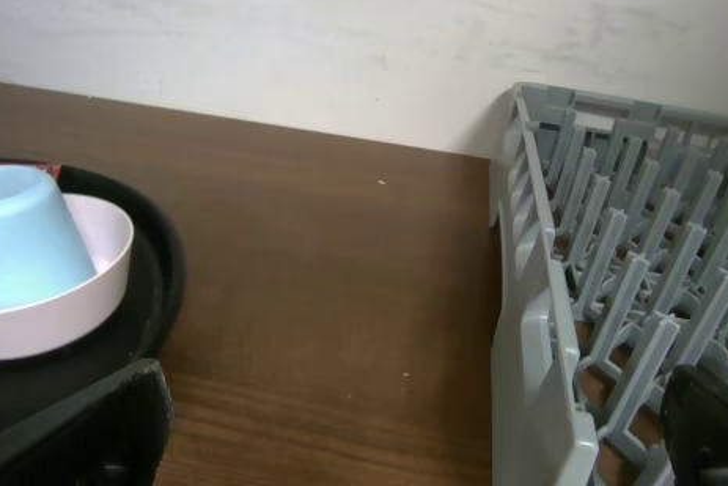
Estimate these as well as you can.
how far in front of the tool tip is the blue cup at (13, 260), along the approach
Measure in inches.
About 6.0 in.
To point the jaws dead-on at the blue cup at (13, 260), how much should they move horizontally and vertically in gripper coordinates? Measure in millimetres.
The in-plane displacement from the gripper axis to the blue cup at (13, 260) amounts to 205 mm to the left and 65 mm down.
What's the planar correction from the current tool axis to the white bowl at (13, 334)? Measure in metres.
To center the white bowl at (13, 334) on the tool axis, the gripper moves 0.207 m to the left and 0.101 m down.
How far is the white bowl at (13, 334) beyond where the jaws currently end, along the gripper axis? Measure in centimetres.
About 13.7 cm, forward only.
